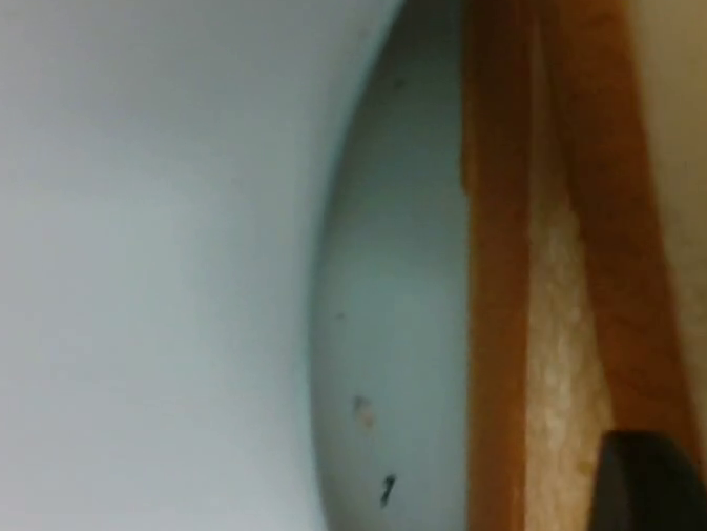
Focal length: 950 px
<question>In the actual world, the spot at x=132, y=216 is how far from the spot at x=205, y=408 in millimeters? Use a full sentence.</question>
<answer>The straight-line distance between the spot at x=132, y=216 and the spot at x=205, y=408 is 30 mm.</answer>
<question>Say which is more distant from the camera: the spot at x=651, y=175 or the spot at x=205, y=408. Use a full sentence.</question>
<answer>Comparing how far the spot at x=651, y=175 and the spot at x=205, y=408 are from the camera, the farther is the spot at x=205, y=408.</answer>
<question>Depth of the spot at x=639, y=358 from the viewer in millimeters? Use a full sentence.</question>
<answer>The distance between the lens and the spot at x=639, y=358 is 120 mm.</answer>
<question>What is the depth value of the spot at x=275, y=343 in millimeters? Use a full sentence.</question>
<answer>Along the camera's viewing axis, the spot at x=275, y=343 is 136 mm out.</answer>
